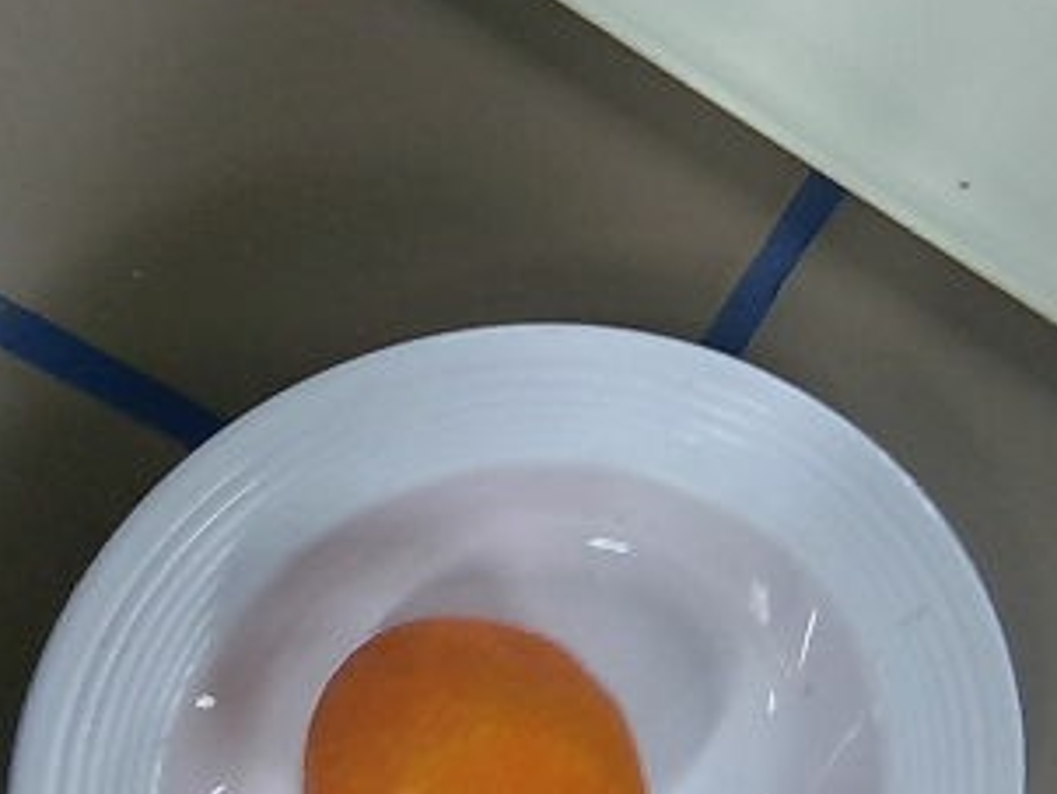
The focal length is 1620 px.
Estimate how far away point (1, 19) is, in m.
0.336
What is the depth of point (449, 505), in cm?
34.8
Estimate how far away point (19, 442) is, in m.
0.353
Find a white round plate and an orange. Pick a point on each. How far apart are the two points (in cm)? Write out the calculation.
White round plate: at (635, 498), depth ≈ 35.2 cm
Orange: at (474, 767), depth ≈ 30.9 cm
Difference across the image ≈ 6.0 cm
Depth difference = 35.2 - 30.9 = 4.3 cm
Straight-line distance = √(difference across the image² + depth difference²) = √(6.0² + 4.3²) = 7.4 cm
